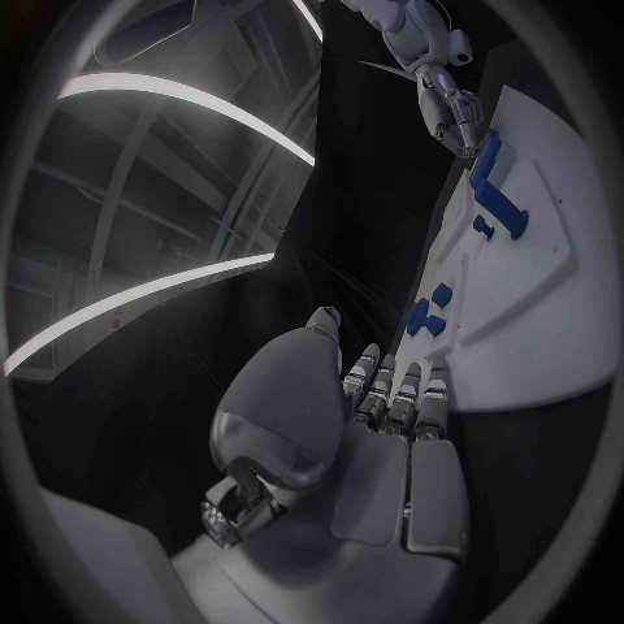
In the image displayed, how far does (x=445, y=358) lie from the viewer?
0.12 m

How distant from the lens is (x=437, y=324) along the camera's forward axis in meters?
0.14
